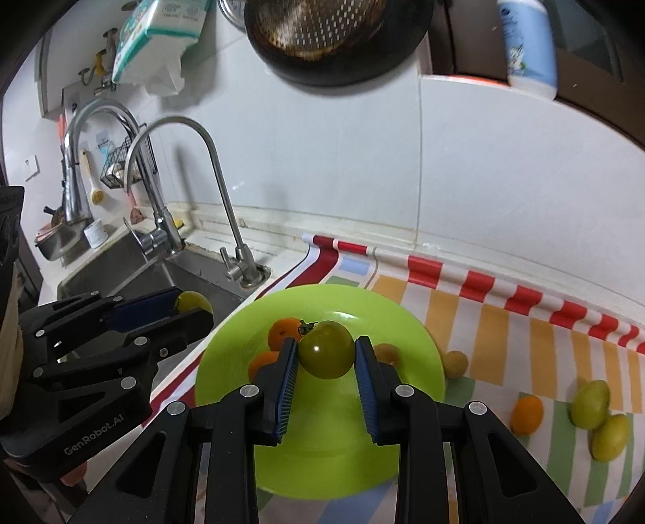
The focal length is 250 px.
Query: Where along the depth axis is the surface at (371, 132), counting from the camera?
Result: 9.6 inches
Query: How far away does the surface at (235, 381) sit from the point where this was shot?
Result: 8.0 inches
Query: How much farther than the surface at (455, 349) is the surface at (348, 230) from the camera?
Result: 4.8 inches
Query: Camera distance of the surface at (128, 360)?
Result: 3.0 inches
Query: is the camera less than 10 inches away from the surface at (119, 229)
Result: no
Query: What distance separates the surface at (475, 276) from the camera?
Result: 9.8 inches
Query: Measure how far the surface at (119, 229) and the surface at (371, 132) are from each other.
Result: 39.7 inches
